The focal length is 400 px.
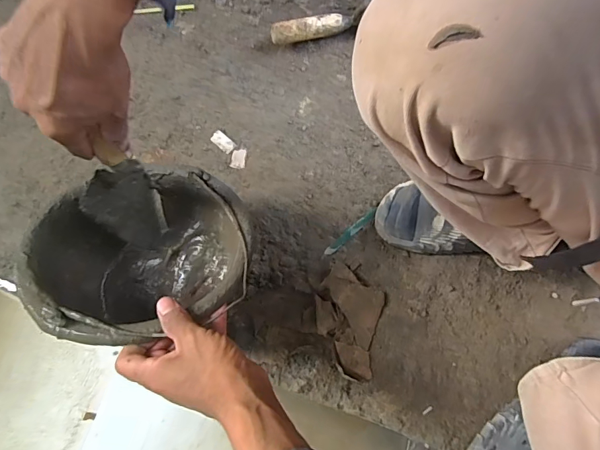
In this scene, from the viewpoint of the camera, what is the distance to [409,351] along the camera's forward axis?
0.592 m

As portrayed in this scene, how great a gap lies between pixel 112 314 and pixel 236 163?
0.297m

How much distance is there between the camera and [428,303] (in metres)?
0.600

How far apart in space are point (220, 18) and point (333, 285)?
1.771 feet

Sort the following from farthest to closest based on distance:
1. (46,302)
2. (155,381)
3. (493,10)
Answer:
(46,302)
(155,381)
(493,10)

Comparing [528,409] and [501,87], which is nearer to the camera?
[501,87]

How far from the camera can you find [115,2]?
249 mm

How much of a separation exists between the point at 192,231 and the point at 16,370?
1.574 ft

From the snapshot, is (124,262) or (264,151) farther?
(264,151)

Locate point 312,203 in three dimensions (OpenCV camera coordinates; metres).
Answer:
(0.020, -0.035, 0.638)

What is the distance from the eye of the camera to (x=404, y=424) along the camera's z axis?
57.3 cm

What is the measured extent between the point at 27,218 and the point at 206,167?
1.044ft

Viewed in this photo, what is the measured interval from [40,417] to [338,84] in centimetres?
77.4

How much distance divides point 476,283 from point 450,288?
1.62 inches

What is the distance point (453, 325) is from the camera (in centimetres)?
59.2

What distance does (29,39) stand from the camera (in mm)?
266

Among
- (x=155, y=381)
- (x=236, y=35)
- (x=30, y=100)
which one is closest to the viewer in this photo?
(x=30, y=100)

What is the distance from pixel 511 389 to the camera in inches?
22.60

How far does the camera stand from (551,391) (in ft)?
1.621

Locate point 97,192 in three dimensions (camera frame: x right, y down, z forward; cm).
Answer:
(-23.9, -3.9, 46.8)

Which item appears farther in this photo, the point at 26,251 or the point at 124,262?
the point at 124,262

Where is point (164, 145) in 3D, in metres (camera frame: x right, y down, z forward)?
(-0.233, -0.136, 0.683)

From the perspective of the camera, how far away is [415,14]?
0.630ft
